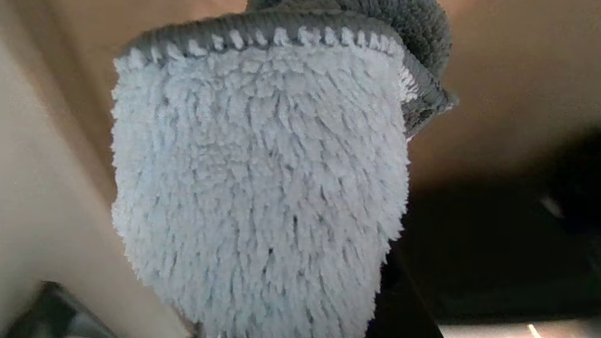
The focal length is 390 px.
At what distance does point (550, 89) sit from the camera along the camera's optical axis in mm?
426

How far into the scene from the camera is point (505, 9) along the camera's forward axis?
36.8cm

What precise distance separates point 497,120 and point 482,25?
12.5 cm

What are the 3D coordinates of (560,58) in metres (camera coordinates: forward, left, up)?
(0.400, -0.254, 0.107)

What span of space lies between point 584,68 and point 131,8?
44.5 cm

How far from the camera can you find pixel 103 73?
0.414 metres

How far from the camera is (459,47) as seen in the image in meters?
0.399

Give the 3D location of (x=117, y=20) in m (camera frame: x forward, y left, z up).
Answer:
(0.375, 0.178, 0.143)

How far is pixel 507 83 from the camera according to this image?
425 mm

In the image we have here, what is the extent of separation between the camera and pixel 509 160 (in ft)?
1.644

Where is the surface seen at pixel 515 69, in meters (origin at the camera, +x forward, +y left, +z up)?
(0.411, -0.217, 0.100)

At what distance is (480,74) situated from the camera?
0.418m

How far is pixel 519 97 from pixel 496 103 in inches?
0.90

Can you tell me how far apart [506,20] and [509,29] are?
0.010 metres

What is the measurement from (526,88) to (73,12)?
463 mm

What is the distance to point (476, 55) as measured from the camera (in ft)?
1.319

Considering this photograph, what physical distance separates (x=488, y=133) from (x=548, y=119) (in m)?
0.062

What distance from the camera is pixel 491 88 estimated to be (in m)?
0.429
